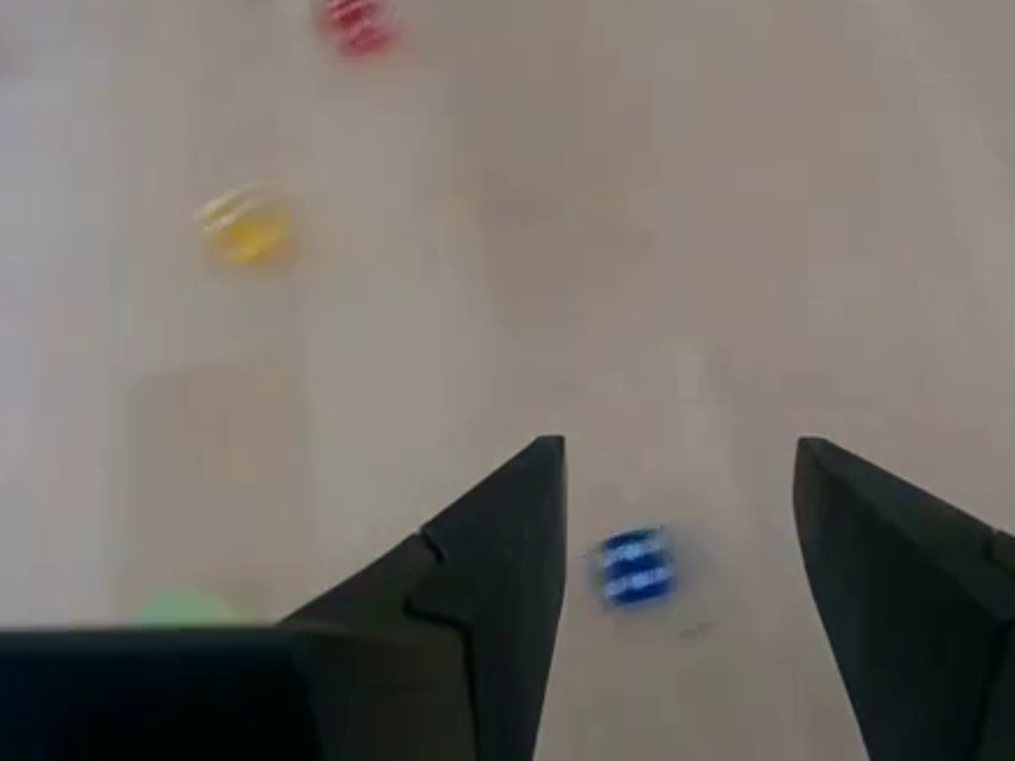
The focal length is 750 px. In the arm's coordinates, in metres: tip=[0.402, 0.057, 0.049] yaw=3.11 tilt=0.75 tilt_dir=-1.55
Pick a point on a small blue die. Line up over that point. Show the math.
Small blue die: pixel (630, 570)
Where the gripper would land: (680, 532)
Gap right in the image ~ -0.011 m
Gap up in the image ~ -0.008 m
Image right, in the arm's axes = (cos(yaw), sin(yaw)) = (cos(3.11), sin(3.11)) = (-1.000, 0.032)
Image up, in the arm's axes = (-sin(yaw), cos(yaw)) = (-0.032, -1.000)
Move = gap right * image right + gap up * image up = -0.011 * (-1.000, 0.032) + (-0.008) * (-0.032, -1.000) = (0.011, 0.008) m
New position = tip + move = (0.402, 0.057) + (0.011, 0.008) = (0.413, 0.065) m
Length of the move = sqrt(0.011**2 + 0.008**2) = 0.014 m
Already lined up (within 0.02 m)? 0.014 < 0.02, so yes
